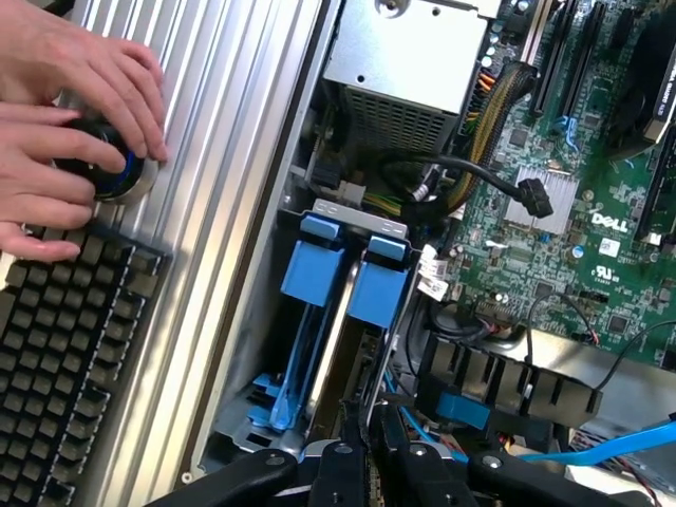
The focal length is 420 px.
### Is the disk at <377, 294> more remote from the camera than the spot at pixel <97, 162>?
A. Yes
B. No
B

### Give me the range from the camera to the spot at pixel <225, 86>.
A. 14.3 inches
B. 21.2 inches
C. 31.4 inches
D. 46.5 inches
A

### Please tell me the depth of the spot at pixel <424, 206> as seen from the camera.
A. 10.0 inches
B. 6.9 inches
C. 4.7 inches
A

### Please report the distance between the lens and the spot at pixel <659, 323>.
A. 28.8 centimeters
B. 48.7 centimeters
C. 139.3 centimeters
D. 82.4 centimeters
A

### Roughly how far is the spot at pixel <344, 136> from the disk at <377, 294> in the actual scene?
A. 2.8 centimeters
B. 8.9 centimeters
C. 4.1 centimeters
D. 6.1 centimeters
B

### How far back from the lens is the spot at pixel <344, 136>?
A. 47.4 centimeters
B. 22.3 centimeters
B

